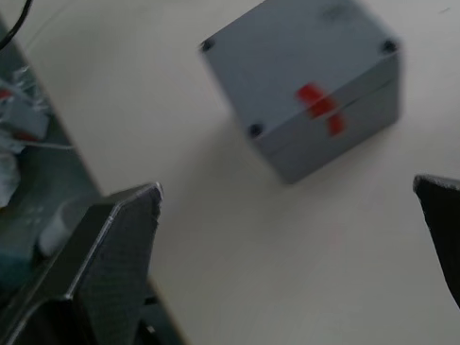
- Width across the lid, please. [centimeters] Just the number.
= 7.4
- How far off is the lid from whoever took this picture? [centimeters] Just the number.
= 17.2
